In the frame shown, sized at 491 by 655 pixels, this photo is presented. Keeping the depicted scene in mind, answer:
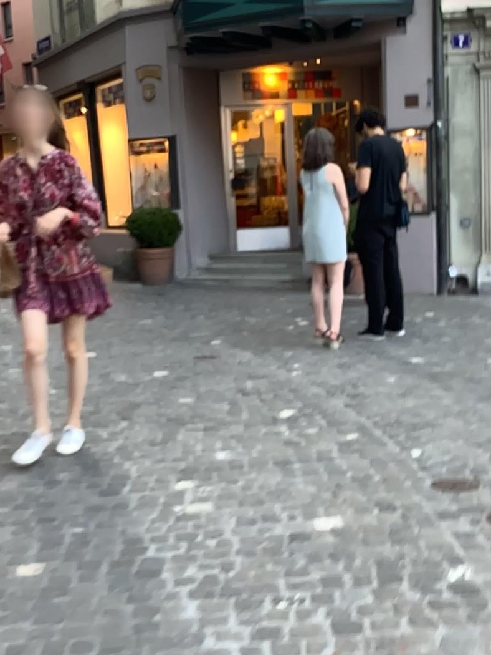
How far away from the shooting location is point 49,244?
4.82m

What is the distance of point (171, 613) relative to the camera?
3.04m

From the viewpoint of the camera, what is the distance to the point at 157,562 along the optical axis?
345 centimetres

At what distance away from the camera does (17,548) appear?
11.9ft

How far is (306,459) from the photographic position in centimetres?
458

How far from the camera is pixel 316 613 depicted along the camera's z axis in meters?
3.00

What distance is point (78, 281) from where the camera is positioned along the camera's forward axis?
482 cm

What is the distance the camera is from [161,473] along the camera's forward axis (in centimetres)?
450
